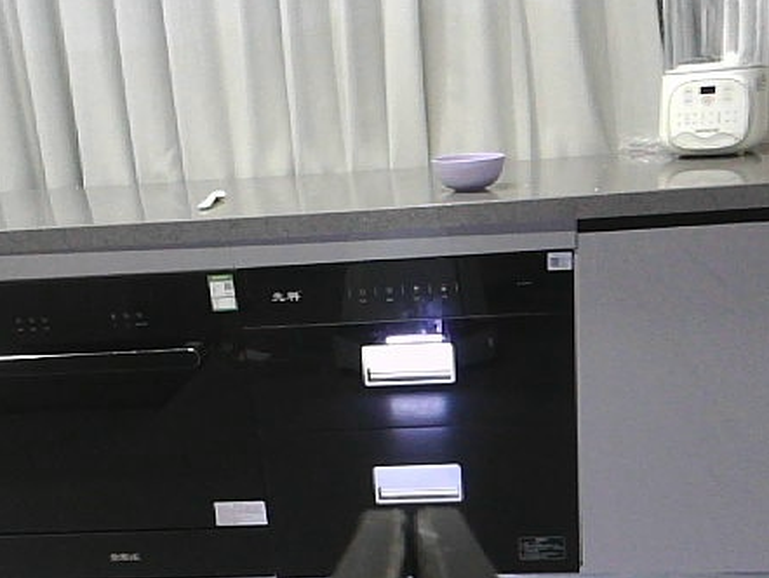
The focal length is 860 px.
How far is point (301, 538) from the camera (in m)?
1.62
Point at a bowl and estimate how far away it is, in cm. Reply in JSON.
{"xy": [467, 171], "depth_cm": 149.8}
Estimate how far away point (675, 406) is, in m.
1.46
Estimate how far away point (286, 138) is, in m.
2.02
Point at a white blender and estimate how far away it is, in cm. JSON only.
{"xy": [695, 122], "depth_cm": 168.6}
